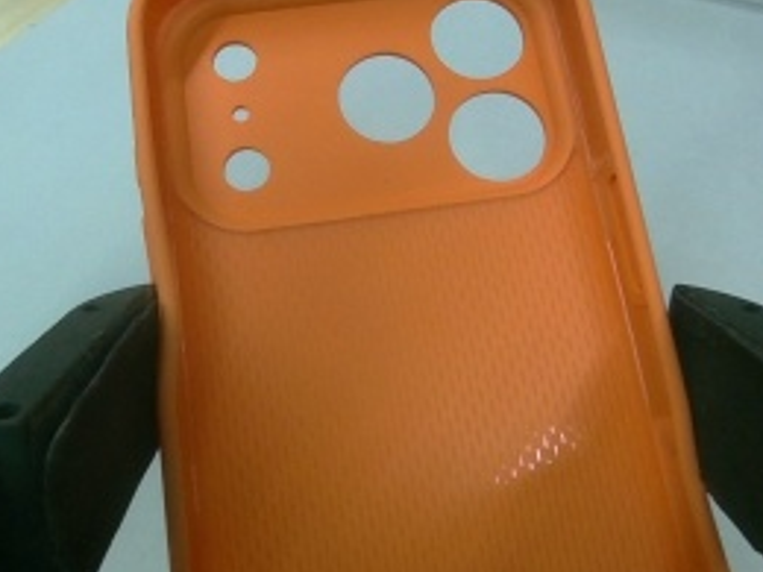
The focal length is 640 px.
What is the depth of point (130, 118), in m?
0.266
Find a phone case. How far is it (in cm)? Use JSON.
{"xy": [432, 470], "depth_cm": 8.2}
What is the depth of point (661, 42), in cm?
24.5
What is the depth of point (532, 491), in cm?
8.2
